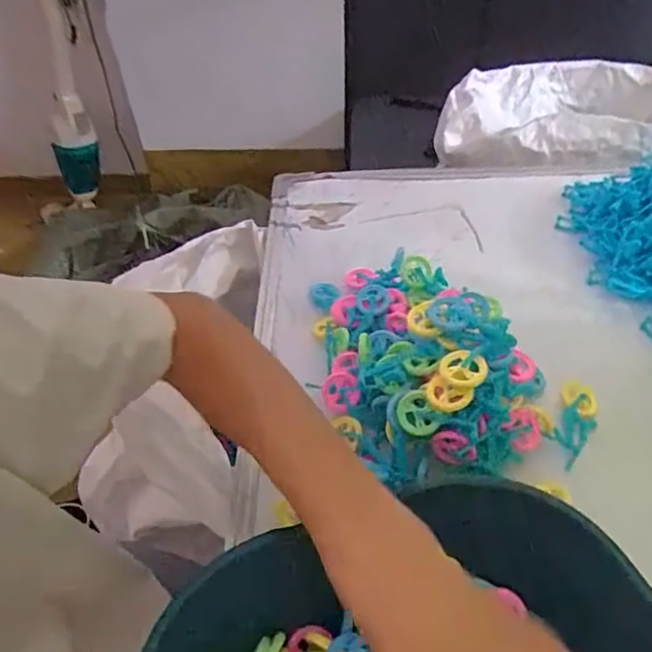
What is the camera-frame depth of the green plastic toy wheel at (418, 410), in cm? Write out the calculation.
Opposite edges: (405, 392), (431, 435)
Actual span across the line of sight ~ 3.4 cm
Span in the image = sqrt((431 - 405)**2 + (435 - 392)**2) = 50 px
Focal length ~ 560 px
Distance from the camera = focal length * actual span / span in the image = 560 * 3.4 / 50 = 38.1 cm
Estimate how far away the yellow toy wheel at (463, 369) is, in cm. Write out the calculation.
Opposite edges: (437, 369), (489, 370)
Actual span across the line of sight ~ 3.3 cm
Span in the image = sqrt((489 - 437)**2 + (370 - 369)**2) = 52 px
Distance from the camera = focal length * actual span / span in the image = 560 * 3.3 / 52 = 35.5 cm
